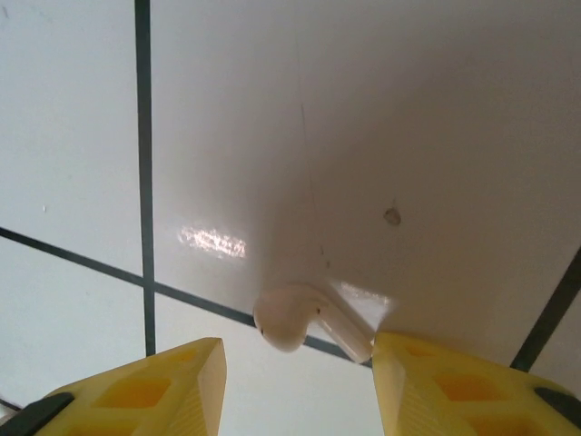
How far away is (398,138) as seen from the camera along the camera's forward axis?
71mm

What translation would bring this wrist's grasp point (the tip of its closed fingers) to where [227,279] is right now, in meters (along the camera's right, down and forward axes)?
(-0.019, -0.019, 0.005)

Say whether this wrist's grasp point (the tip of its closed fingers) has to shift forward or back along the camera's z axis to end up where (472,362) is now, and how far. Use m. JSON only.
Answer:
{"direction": "back", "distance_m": 0.022}

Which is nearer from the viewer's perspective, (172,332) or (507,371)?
(507,371)

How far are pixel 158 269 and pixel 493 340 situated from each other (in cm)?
8.9

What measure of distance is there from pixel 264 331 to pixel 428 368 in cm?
4.1

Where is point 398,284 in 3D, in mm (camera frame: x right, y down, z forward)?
(25, 15, 83)

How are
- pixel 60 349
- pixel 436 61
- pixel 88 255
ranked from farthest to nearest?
1. pixel 60 349
2. pixel 88 255
3. pixel 436 61

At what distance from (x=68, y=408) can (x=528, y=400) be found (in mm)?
77

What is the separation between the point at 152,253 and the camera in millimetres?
103

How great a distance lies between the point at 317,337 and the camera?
0.316 feet

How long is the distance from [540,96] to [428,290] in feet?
0.144

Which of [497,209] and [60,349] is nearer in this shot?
[497,209]

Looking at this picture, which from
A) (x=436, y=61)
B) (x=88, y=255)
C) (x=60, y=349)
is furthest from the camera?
(x=60, y=349)

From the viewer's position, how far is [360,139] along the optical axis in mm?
73

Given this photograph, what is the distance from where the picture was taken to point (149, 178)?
9.3cm

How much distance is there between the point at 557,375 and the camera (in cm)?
8.0

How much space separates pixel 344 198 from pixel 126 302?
3.14 inches

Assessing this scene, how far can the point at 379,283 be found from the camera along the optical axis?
8.4 centimetres

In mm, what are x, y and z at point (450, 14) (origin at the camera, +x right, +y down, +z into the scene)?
(27, -35, 61)

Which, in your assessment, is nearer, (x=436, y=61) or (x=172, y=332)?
(x=436, y=61)

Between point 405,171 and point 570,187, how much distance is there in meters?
0.029

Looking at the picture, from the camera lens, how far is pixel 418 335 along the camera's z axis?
3.41 inches

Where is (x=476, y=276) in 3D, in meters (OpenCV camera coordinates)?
(0.040, 0.012, 0.077)

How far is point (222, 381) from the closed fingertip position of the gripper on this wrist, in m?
0.020

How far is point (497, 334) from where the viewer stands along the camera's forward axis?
0.080 metres

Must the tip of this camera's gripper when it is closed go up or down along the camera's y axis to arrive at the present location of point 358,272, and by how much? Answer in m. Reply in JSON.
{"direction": "up", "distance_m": 0.023}
